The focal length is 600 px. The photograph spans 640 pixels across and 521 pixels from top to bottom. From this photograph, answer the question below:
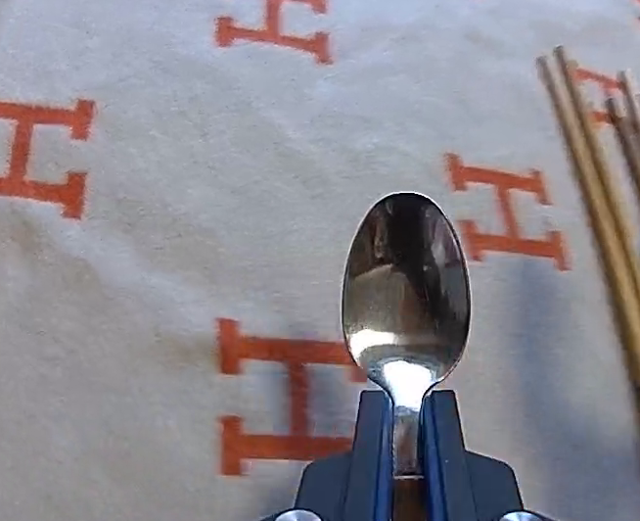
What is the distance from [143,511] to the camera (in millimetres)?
141

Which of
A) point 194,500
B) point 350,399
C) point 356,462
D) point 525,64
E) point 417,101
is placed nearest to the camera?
point 356,462

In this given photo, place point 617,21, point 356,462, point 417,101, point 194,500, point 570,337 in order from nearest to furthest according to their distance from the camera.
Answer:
point 356,462
point 194,500
point 570,337
point 417,101
point 617,21

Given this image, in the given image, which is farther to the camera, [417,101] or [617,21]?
[617,21]

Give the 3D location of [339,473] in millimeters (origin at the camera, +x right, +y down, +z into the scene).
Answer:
(2, 34, 91)

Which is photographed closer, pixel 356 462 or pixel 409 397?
pixel 356 462

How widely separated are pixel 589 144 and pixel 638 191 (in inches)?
1.28

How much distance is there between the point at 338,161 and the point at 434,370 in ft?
0.317

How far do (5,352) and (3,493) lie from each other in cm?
3.7

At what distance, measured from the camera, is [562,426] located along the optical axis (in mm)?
185

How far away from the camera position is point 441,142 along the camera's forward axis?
0.724ft

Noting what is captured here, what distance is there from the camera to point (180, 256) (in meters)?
0.172

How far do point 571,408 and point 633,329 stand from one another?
0.045m

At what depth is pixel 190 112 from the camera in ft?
0.635

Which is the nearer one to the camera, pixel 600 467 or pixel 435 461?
pixel 435 461

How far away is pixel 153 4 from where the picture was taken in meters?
0.208

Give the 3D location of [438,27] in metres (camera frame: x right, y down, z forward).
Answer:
(0.051, -0.103, 0.250)

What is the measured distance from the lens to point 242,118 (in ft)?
0.652

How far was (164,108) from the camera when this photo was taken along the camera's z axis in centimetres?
19.1

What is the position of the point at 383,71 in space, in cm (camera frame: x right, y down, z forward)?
(2.4, -7.4, 22.7)

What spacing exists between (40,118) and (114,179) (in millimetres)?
34

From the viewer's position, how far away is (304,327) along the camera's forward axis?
0.574ft

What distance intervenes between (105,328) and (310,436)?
0.209 ft
